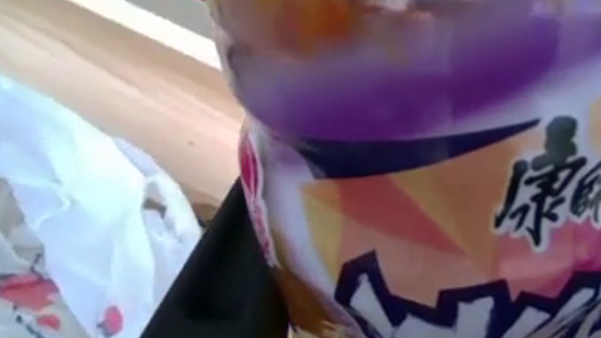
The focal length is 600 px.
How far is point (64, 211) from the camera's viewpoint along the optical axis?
425 millimetres

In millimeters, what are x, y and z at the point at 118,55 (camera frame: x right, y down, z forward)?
(-169, -108, 591)

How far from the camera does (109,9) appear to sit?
568 millimetres

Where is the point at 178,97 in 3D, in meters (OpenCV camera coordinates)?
(-0.114, -0.069, 0.591)

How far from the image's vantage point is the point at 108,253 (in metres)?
0.405

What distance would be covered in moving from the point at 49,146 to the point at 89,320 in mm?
130

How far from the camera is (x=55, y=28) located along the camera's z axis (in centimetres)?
59.7

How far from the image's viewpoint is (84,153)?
1.431 ft

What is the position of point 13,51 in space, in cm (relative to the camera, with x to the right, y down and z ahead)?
(-27.4, -11.4, 61.7)

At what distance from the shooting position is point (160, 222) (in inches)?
16.06

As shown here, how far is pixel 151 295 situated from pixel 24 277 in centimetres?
9.4

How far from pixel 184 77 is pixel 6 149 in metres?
0.185

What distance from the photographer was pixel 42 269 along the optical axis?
41.1 centimetres

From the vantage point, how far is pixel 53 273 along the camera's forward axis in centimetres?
40.9

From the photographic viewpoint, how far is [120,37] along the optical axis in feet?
1.922
